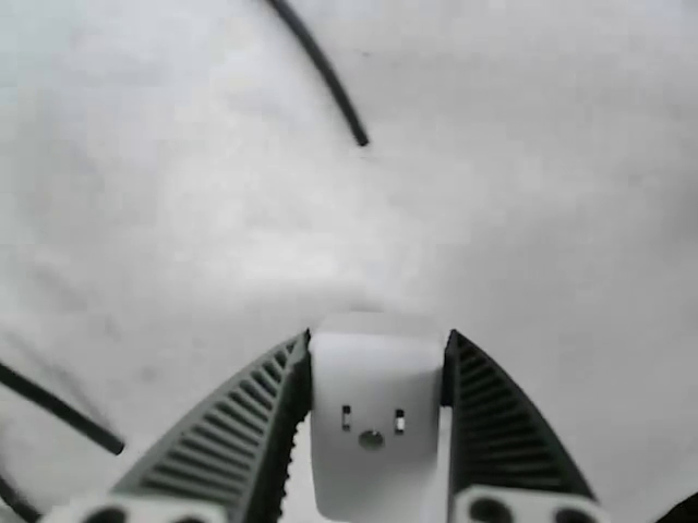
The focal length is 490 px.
**For the log: distance between the white outlet socket near (374,420) and pixel (212,141)? Measure in millimeters.**
About 81 millimetres.

**Could you estimate how far pixel (455,216) is from the camera? Measure in millimeters.**
About 142 millimetres.

**Need to know the nearer one: pixel (573,245) or pixel (460,23).**
Pixel (460,23).

**please estimate depth for the white outlet socket near (374,420)
Measure in millimeters.**
About 115 millimetres.

**Give the depth of pixel (365,448) relative to the camera. Measure in millimeters.**
About 117 millimetres.

